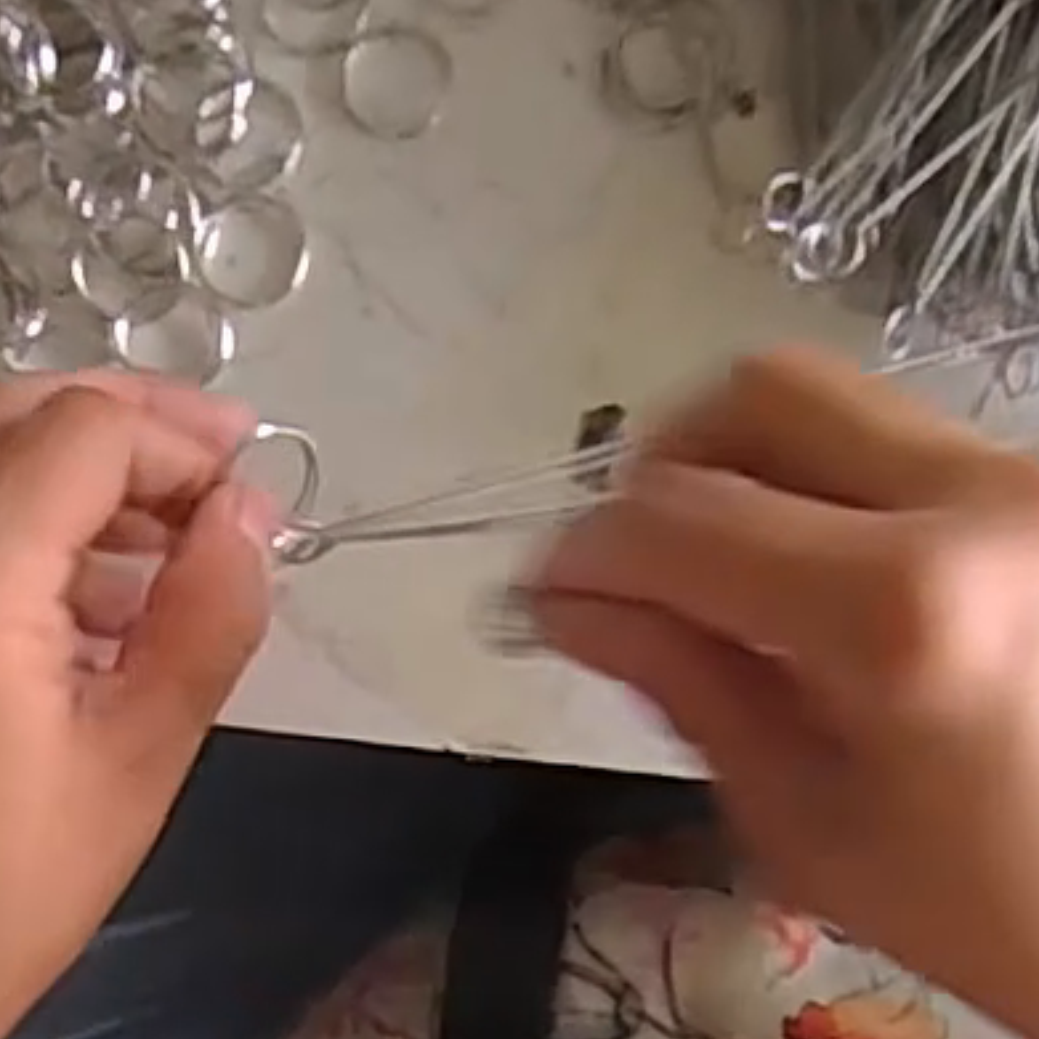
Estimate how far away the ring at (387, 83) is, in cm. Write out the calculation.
Edges: (394, 26), (394, 140)
Real span ~ 2.5 cm
Span in pixels = 140 - 26 = 114 px
Focal length ~ 1610 px
Distance = focal length * real span / span in pixels = 1610 * 2.5 / 114 = 35.3 cm
